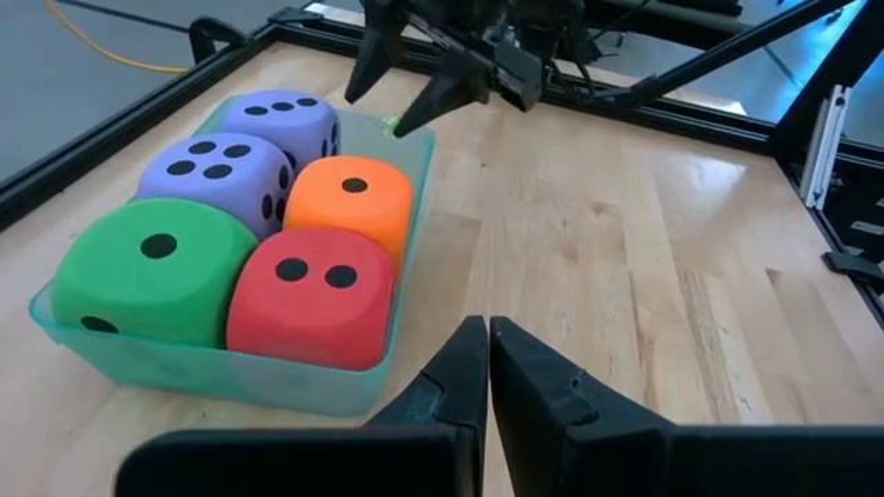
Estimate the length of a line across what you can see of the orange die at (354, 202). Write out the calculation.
Actual span ≈ 7.8 cm
Opposite edges: (296, 180), (408, 224)
Span in the image = √((408 − 296)² + (224 − 180)²) = 120 px
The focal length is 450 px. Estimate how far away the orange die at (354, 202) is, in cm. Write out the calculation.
Depth = focal length × actual span / span in the image = 450 × 7.8 / 120 = 29.2 cm
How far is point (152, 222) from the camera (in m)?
0.238
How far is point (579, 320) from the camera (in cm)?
34.9
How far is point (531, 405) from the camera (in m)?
0.073
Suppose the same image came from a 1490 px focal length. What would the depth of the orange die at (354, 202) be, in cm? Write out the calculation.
Depth = focal length × actual span / span in the image = 1490 × 7.8 / 120 = 96.8 cm
